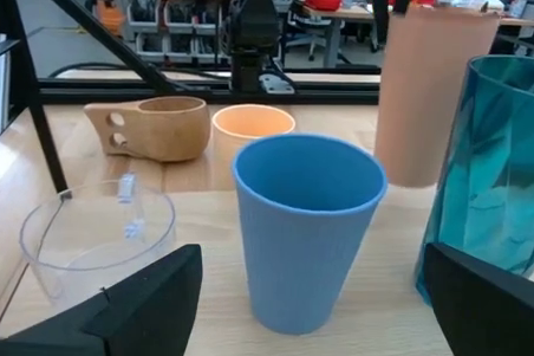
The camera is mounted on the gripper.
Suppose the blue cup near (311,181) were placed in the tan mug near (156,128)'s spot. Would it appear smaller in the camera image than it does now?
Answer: yes
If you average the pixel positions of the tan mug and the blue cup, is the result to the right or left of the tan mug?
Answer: right
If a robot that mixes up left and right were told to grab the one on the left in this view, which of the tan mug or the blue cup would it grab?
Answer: the blue cup
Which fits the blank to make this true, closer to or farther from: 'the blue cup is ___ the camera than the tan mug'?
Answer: closer to
